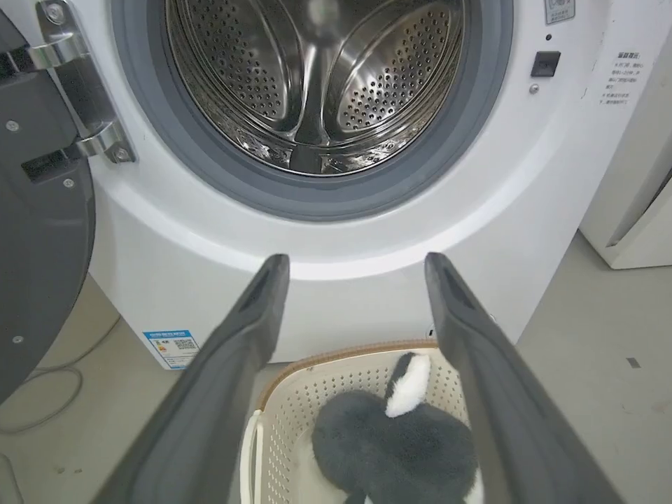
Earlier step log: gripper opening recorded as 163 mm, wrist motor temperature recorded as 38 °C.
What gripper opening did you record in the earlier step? The gripper opening recorded earlier was 163 mm.
How far away from the viewer does the toy at pixel (395,441) sit? No need to be exact. The camera is 0.42 meters from the toy at pixel (395,441).
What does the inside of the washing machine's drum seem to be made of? Shiny metal
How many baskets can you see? One basket
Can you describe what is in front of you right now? A white front-loading washing machine stands with its door open to the left, showing a metal drum. Below it, between your two gripper fingers, is a light-coloured perforated basket holding a dark grey and white plush item. The floor is grey, and a cable lies on it at the left.
